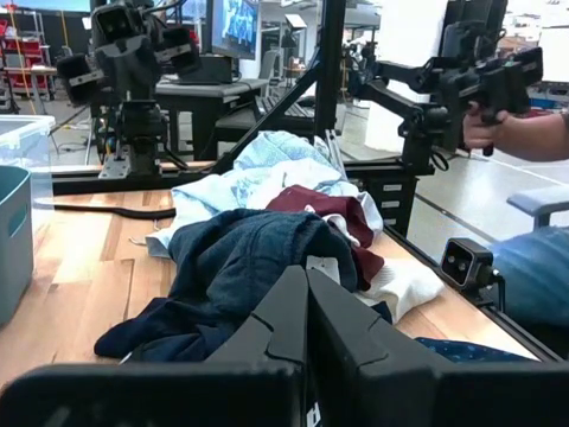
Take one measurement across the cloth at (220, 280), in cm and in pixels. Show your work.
True size ≈ 23.0 cm
Edge pixels: (103, 334), (331, 230)
Size in pixels = √((331 - 103)² + (334 - 230)²) = 251 px
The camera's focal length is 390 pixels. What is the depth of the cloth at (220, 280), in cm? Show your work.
Distance from the camera = focal length · true size / size in pixels = 390 · 23.0 / 251 = 35.7 cm
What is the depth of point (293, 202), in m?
0.51
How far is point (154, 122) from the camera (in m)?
0.71
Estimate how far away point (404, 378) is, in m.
0.05
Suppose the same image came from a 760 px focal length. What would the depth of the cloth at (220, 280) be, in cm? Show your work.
Distance from the camera = focal length · true size / size in pixels = 760 · 23.0 / 251 = 69.6 cm
